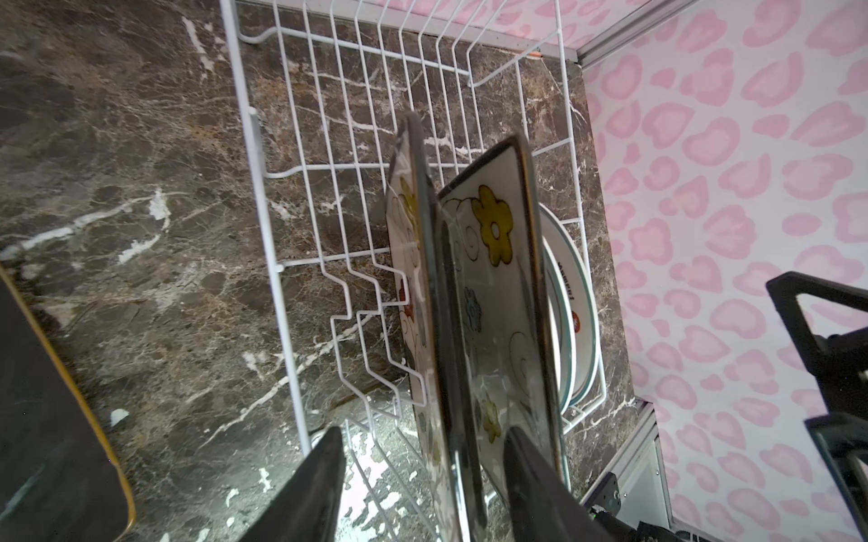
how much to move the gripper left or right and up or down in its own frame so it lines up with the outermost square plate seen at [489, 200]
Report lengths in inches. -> The gripper should go 1.4in to the right and 1.8in up.
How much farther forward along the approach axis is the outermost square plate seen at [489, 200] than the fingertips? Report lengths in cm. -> 9.6cm more.
